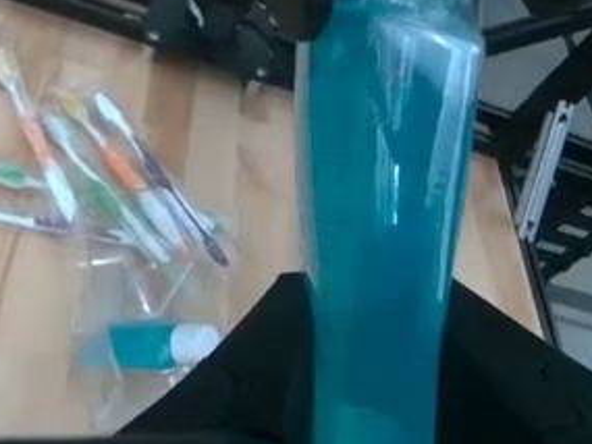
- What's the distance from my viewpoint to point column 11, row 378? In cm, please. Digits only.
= 42.1
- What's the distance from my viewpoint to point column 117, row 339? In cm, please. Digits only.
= 42.2
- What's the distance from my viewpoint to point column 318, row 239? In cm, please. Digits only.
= 8.7
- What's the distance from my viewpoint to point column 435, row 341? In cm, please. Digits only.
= 8.4
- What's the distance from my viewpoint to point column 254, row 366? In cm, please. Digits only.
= 7.3
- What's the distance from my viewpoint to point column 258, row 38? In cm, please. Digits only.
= 65.0
